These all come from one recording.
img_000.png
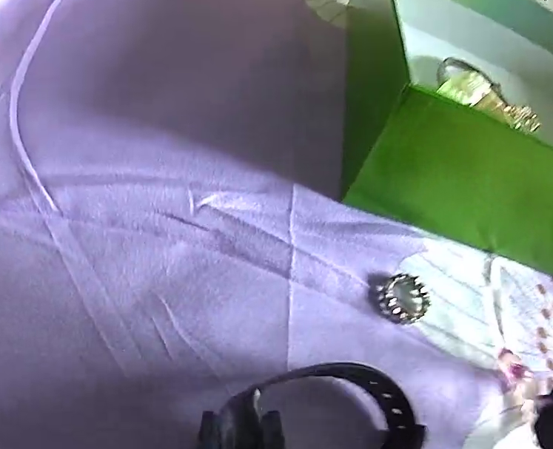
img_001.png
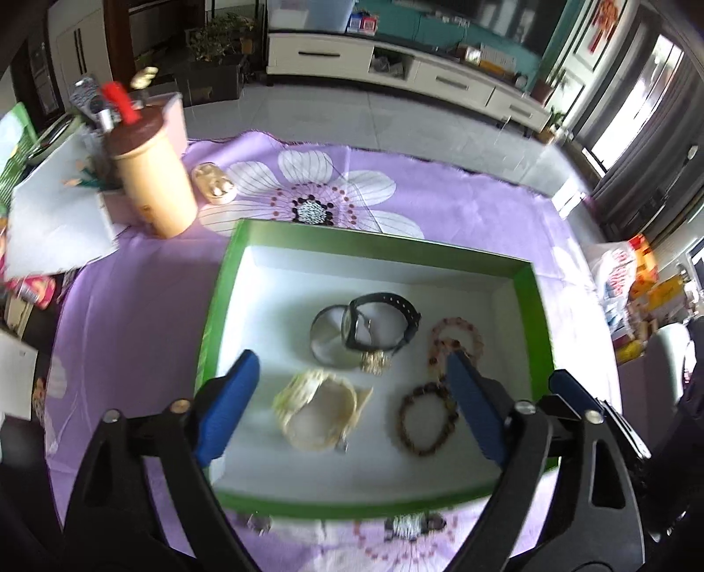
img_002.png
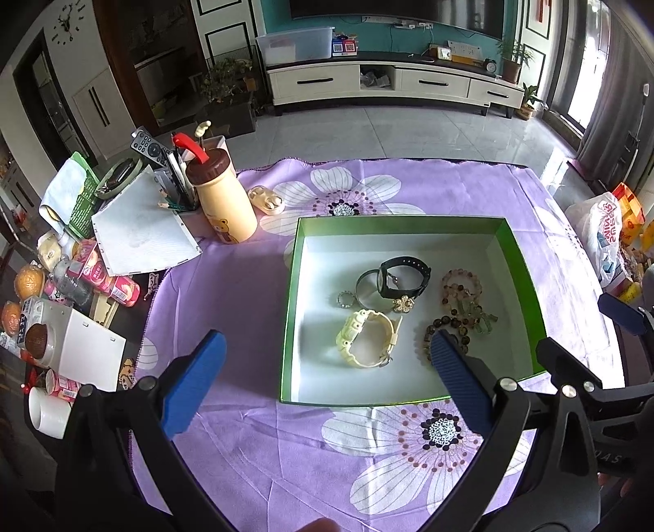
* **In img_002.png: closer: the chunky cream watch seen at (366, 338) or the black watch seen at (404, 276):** the chunky cream watch
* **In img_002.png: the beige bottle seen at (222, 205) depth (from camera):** 31.5 cm
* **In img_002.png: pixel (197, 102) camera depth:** 217.6 cm
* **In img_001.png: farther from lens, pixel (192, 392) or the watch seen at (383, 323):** the watch seen at (383, 323)
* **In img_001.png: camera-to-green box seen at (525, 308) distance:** 22.9 cm
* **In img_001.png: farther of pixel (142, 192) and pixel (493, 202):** pixel (493, 202)
